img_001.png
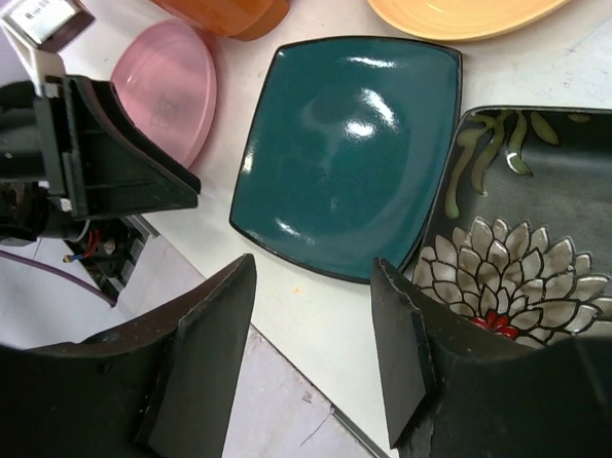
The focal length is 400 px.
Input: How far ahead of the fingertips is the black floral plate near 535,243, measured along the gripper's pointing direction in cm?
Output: ~6.1 cm.
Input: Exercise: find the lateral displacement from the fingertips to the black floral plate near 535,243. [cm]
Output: Right: 13.0 cm.
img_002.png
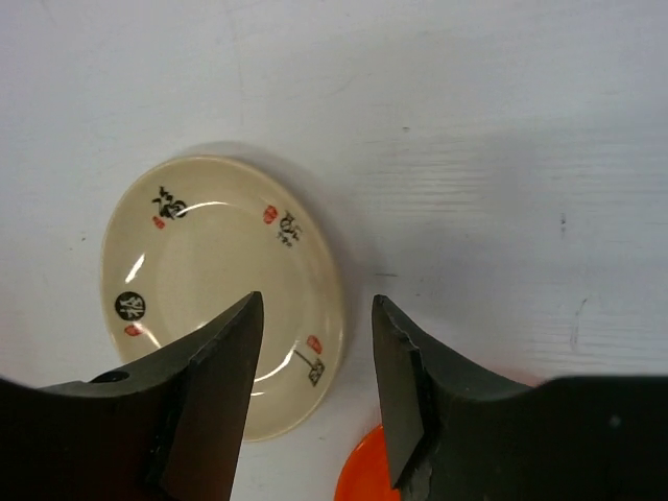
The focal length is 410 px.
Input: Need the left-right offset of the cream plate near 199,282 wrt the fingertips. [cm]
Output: Left: 6.9 cm.
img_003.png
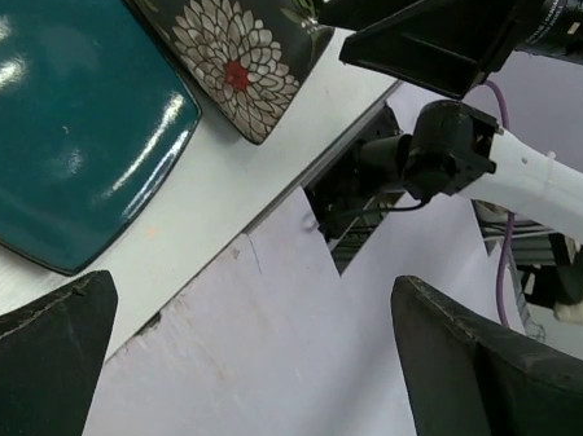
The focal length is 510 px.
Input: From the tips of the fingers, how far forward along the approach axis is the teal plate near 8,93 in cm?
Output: ~17.5 cm.
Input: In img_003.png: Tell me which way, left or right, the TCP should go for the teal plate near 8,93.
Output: Left.
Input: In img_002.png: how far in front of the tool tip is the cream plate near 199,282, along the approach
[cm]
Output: ~5.1 cm.
